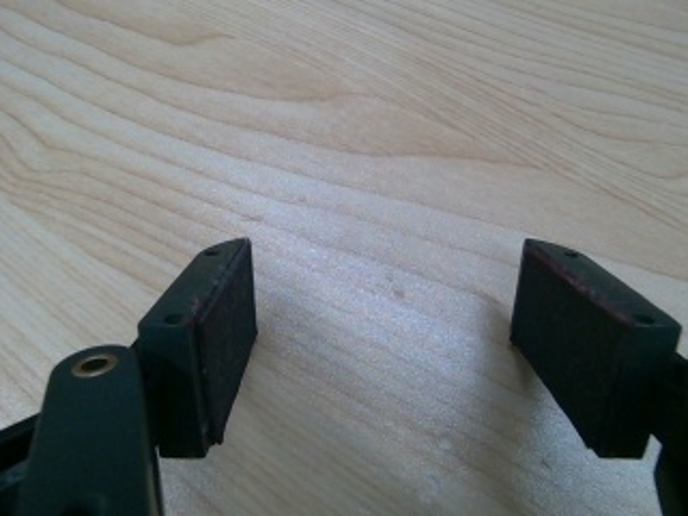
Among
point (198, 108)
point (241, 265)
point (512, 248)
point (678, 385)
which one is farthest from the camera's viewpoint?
point (198, 108)

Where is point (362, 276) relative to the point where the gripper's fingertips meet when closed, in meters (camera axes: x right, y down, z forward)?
(-0.005, -0.002, 0.005)

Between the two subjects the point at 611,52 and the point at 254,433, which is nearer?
the point at 254,433

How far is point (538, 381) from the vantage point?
10.4 cm

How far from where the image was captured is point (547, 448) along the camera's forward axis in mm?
98

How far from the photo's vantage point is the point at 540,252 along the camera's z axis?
8.5 centimetres

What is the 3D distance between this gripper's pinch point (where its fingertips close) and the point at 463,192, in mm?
38

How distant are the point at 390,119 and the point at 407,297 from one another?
0.193 ft

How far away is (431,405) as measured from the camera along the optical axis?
10.2cm

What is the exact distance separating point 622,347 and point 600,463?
0.148ft

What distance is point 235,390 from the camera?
0.08m

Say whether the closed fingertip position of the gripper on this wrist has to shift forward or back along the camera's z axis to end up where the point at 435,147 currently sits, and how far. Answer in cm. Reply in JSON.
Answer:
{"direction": "forward", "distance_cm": 2.5}

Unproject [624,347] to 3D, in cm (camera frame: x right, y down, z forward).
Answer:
(4.0, 1.3, 6.5)

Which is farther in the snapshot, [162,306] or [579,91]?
[579,91]

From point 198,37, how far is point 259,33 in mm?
21

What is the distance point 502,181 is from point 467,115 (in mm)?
26

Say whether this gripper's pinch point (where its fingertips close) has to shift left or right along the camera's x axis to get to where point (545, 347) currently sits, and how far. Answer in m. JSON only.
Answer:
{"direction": "right", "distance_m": 0.026}

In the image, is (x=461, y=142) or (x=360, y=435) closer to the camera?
(x=360, y=435)

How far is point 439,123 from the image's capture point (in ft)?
0.46

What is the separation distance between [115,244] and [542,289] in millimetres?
104

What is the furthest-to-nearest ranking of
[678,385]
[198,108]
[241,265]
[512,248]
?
[198,108], [512,248], [241,265], [678,385]

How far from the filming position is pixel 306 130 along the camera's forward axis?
0.459ft

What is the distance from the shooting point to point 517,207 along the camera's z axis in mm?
127

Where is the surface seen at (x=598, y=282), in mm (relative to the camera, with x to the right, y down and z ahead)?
(41, 4, 75)

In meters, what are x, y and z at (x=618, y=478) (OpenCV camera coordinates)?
(0.056, 0.045, 0.095)

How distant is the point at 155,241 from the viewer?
0.12 meters

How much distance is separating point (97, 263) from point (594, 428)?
116 mm
